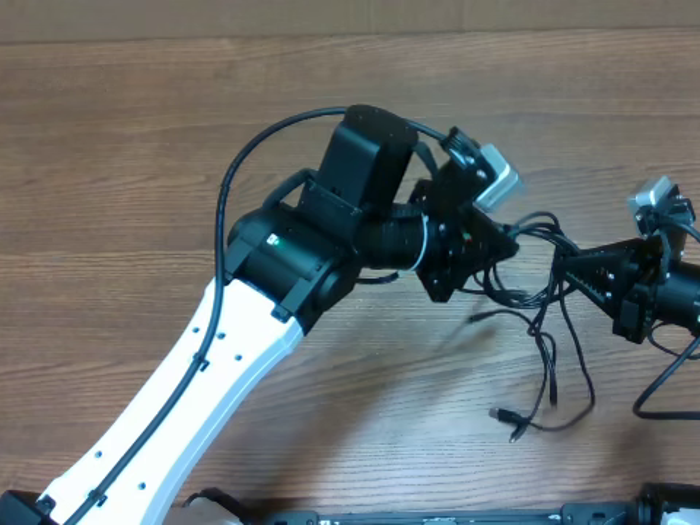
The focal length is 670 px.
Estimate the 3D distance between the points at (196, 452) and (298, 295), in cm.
12.0
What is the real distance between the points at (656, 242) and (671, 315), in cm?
7.1
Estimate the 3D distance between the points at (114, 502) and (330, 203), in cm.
23.6
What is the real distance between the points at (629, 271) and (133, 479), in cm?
42.6
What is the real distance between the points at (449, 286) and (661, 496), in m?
0.345
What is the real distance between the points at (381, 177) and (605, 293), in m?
0.277
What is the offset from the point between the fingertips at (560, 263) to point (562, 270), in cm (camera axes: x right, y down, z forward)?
0.1, 0.7, -0.3
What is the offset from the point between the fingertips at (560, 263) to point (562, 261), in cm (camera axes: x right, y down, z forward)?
-0.1, -0.1, -0.9
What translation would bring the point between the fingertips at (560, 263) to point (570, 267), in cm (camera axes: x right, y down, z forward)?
0.7, 0.4, -1.4
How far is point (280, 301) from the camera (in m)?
0.434
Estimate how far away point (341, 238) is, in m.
0.488
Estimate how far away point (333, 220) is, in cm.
48.6
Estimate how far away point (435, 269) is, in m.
0.565
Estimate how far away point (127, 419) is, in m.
0.408
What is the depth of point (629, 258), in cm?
59.6
